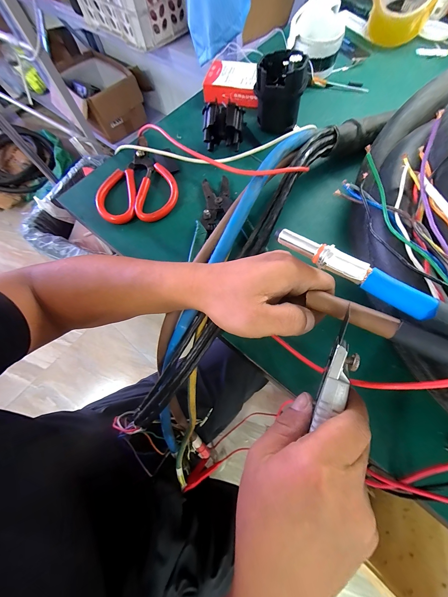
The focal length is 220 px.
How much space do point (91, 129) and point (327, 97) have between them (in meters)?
1.760

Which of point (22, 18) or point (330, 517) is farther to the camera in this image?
point (22, 18)

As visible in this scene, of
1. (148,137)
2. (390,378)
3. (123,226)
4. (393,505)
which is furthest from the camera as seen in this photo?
(393,505)

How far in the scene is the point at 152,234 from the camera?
0.309 m

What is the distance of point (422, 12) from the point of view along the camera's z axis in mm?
408

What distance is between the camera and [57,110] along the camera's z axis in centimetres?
177.4

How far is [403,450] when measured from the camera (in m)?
0.206

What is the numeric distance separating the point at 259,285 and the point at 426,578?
84.0cm

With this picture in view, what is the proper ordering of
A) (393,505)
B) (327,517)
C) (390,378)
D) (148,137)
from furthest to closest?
(393,505), (148,137), (390,378), (327,517)

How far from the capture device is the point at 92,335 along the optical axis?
116.9 cm

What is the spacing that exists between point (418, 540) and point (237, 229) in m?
0.897

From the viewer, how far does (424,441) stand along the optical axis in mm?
207

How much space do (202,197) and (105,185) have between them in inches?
5.75

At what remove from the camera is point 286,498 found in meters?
0.126

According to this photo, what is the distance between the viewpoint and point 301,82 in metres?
0.307

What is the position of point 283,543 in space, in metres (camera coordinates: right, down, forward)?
(0.033, 0.136, 0.125)

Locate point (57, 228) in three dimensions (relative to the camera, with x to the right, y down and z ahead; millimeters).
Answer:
(-627, -265, 848)

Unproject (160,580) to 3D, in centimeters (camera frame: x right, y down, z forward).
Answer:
(-9.1, 40.4, 32.1)

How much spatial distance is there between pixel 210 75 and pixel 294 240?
0.416m

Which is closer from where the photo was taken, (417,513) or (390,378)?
(390,378)

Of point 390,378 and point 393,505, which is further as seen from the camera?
point 393,505

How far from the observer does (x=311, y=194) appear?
0.323 m

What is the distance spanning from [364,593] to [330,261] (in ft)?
4.139
